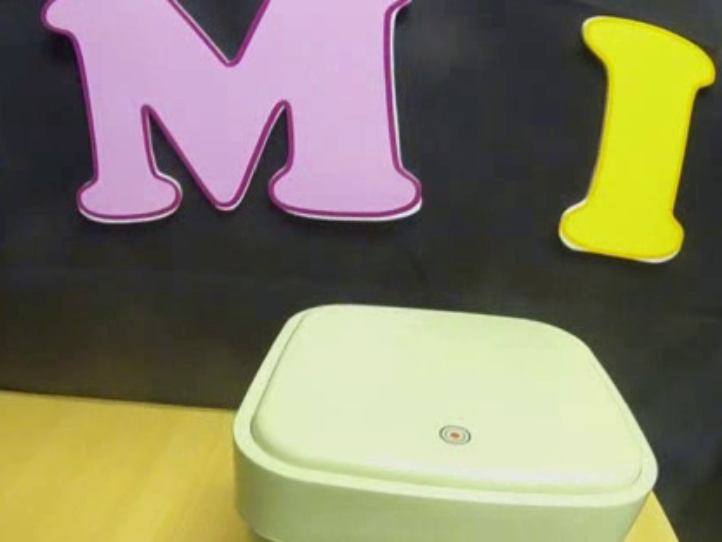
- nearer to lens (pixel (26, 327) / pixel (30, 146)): pixel (30, 146)
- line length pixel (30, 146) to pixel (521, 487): 57.0 cm
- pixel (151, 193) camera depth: 54.8 cm
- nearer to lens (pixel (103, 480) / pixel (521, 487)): pixel (521, 487)
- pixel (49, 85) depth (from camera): 48.5 cm
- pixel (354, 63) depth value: 49.7 cm
